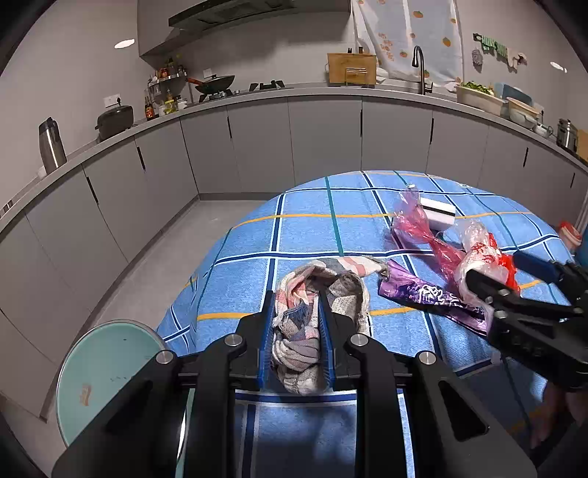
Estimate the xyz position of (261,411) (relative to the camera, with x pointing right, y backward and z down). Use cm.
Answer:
(-2.3, -12.6, 11.9)

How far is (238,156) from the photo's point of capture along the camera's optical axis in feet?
4.77

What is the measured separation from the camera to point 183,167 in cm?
148.6

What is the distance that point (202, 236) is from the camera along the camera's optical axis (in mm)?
1384

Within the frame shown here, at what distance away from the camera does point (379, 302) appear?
0.21 m

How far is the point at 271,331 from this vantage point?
98 millimetres

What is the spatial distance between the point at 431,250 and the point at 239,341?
268 millimetres

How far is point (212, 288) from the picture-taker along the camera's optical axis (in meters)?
0.23

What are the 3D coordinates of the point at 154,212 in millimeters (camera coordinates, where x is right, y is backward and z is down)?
(-920, -1282, -191)

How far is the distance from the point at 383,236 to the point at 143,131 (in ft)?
4.77

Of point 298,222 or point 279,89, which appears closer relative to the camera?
point 298,222

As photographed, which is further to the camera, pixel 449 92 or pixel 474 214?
pixel 449 92

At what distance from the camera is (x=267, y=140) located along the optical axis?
1.34 m

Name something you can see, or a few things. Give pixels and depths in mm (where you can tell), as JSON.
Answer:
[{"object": "pale green round bin lid", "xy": [107, 371]}, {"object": "crumpled patterned cloth", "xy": [312, 324], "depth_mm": 107}, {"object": "blue checked tablecloth", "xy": [304, 228], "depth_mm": 300}]

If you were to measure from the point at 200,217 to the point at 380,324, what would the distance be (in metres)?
1.61

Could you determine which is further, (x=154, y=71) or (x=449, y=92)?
(x=154, y=71)

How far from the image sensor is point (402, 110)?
40.44 inches

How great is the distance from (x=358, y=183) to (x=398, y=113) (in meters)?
1.01
